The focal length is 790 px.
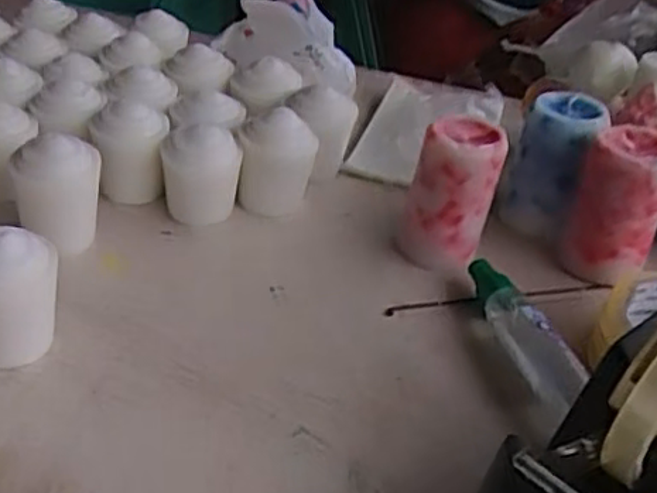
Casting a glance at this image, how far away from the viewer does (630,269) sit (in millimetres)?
557

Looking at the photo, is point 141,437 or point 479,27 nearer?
point 141,437

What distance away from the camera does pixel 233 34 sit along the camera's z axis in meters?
0.715

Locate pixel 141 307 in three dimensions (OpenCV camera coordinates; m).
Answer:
(-0.115, 0.038, 0.477)

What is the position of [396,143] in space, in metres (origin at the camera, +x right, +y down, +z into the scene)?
(0.054, -0.085, 0.662)

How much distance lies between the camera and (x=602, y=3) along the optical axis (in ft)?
3.875

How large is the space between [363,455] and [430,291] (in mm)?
157

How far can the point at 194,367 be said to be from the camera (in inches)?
17.20

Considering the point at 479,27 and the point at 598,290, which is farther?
the point at 479,27

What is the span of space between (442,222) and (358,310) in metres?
0.083

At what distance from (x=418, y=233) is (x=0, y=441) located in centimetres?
29.8

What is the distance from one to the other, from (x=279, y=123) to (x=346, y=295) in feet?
0.438

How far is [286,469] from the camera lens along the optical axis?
39.1cm

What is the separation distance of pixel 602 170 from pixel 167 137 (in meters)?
0.285

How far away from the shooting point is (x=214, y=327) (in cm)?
47.0

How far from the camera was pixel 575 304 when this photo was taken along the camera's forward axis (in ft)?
1.788

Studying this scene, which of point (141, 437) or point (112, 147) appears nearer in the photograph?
point (141, 437)

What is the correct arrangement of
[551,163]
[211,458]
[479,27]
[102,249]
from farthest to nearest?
1. [479,27]
2. [551,163]
3. [102,249]
4. [211,458]

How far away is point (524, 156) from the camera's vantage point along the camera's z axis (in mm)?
579

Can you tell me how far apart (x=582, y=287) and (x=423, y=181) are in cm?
12.7

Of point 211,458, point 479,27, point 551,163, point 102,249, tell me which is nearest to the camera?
point 211,458

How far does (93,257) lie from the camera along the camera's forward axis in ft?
1.647

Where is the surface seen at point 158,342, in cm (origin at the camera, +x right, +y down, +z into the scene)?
(-9.9, 5.6, 45.2)
